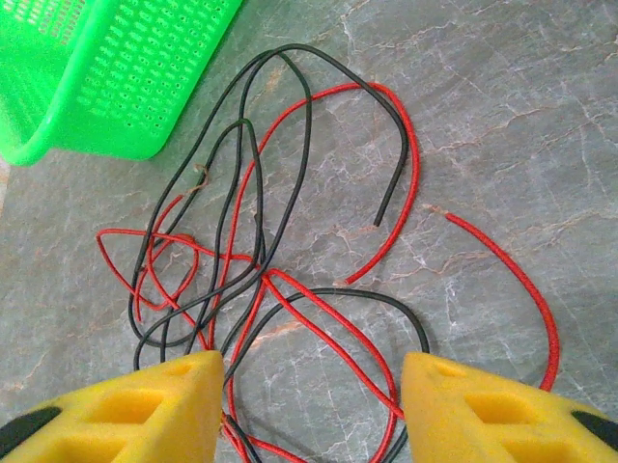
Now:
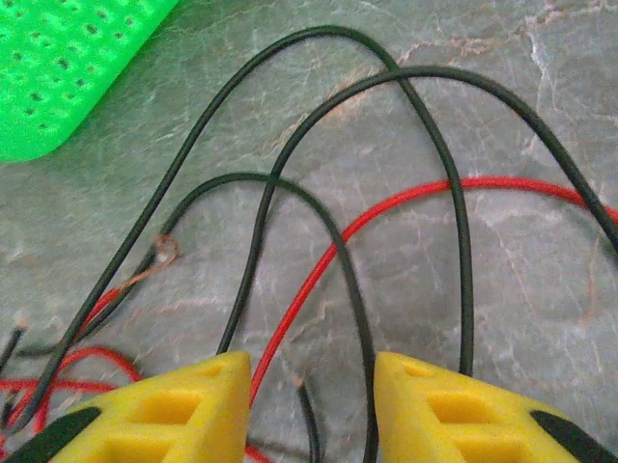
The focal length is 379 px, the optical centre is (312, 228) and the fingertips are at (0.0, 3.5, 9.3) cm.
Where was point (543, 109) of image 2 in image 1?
[350, 52]
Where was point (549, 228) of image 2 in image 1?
[356, 104]
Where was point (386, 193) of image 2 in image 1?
[289, 116]
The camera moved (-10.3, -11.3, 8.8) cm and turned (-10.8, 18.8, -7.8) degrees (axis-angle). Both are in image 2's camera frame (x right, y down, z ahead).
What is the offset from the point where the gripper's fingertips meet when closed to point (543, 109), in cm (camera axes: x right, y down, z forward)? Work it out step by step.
Match in image 1: (350, 52)
Lens distortion: small
Corrected for the turn = (350, 52) rotated by (10.8, -18.8, 7.8) degrees = (254, -48)
Disparity in x = 254 - 543 = -289 px
Pixels from centre = 254 - 312 = -58 px
Depth = (focal length × move right - pixels from centre × move ahead) / disparity = (379 × (-10.3) - (-58) × 8.8) / (-289) = (-3903.7 - (-510.4)) / (-289) = -3393.3 / (-289) = 11.7 cm
Right of the camera = (x - centre x) × depth / focal length = (543 - 312) × 11.7 / 379 = 7.1 cm
Down from the camera = (y - centre y) × depth / focal length = (109 - 228) × 11.7 / 379 = -3.7 cm
Offset = (right, down, depth) - fingertips = (7.1, -3.7, 11.7) - (0.0, 3.5, 9.3) = (7.1, -7.2, 2.4) cm
Between the fingers? no
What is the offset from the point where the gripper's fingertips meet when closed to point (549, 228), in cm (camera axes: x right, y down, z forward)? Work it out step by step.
Match in image 1: (356, 104)
Lens distortion: small
Corrected for the turn = (356, 104) rotated by (10.8, -18.8, 7.8) degrees = (252, 16)
Disparity in x = 252 - 549 = -297 px
Pixels from centre = 252 - 312 = -60 px
Depth = (focal length × move right - pixels from centre × move ahead) / disparity = (379 × (-10.3) - (-60) × 8.8) / (-297) = (-3903.7 - (-528)) / (-297) = -3375.7 / (-297) = 11.4 cm
Right of the camera = (x - centre x) × depth / focal length = (549 - 312) × 11.4 / 379 = 7.1 cm
Down from the camera = (y - centre y) × depth / focal length = (228 - 228) × 11.4 / 379 = 0.0 cm
Offset = (right, down, depth) - fingertips = (7.1, 0.0, 11.4) - (0.0, 3.5, 9.3) = (7.1, -3.5, 2.1) cm
Between the fingers? no
